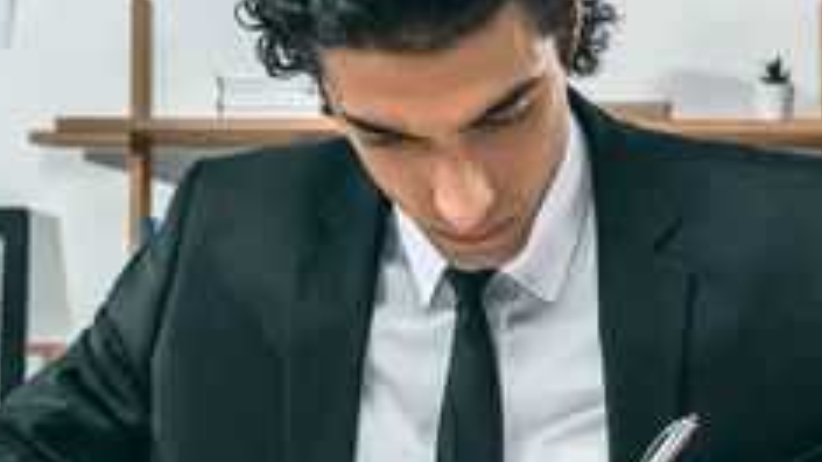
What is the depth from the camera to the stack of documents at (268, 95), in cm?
275.4
